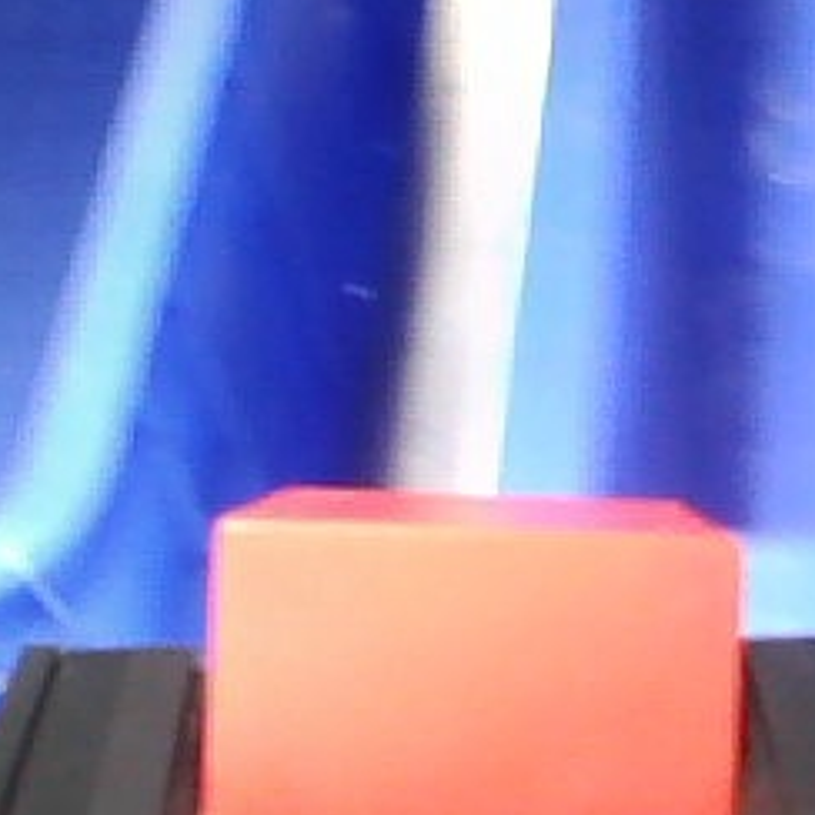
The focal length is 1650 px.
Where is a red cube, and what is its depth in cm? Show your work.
Position in the image: (469, 779)
Edge pixels: (202, 772), (740, 789)
Size in pixels = sqrt((740 - 202)^2 + (789 - 772)^2) = 538 px
Physical size ≈ 3.2 cm
Distance from the camera = focal length * physical size / size in pixels = 1650 * 3.2 / 538 = 9.8 cm
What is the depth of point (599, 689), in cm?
10.0
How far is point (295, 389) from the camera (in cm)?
40.9
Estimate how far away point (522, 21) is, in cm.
55.6
